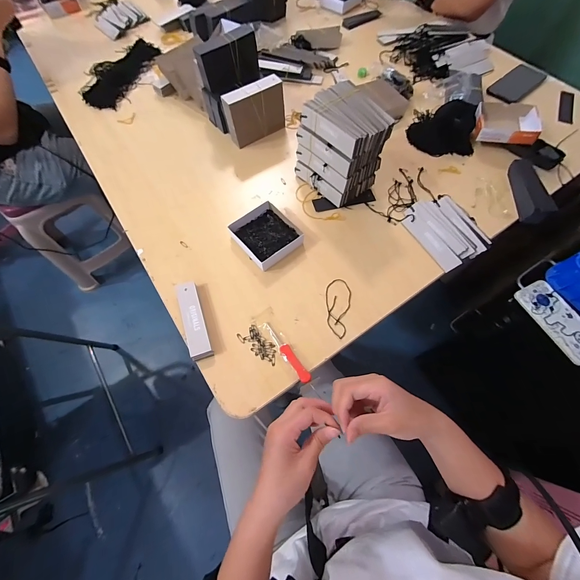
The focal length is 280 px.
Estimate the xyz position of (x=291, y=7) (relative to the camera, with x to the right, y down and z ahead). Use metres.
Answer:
(0.006, -0.914, 0.904)

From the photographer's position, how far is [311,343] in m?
0.45

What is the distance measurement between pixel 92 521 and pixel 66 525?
7.1 cm

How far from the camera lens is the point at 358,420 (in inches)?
11.90

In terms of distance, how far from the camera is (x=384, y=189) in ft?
1.88

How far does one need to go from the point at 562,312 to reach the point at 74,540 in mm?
1506

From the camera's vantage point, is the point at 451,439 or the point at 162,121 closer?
the point at 451,439

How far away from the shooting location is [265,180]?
1.936 feet

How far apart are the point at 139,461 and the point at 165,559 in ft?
1.03

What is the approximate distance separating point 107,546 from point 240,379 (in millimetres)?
1045

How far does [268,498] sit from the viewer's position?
0.29m

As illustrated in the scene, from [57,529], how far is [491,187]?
1.56 m

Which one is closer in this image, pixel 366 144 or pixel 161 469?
pixel 366 144

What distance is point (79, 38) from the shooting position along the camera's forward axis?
831 millimetres

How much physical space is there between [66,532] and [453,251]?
1.39 m

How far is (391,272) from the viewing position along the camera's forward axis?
0.49 m

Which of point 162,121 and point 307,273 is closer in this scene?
point 307,273

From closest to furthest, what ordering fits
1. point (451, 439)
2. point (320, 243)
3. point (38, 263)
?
point (451, 439) < point (320, 243) < point (38, 263)

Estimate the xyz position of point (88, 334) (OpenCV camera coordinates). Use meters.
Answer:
(-0.874, 0.191, 1.225)

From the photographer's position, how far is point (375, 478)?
1.745 ft

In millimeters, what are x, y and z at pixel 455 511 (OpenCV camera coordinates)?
(190, 254, 324)

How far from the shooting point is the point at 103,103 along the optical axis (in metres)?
0.69

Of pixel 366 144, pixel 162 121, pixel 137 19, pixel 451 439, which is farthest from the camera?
pixel 137 19
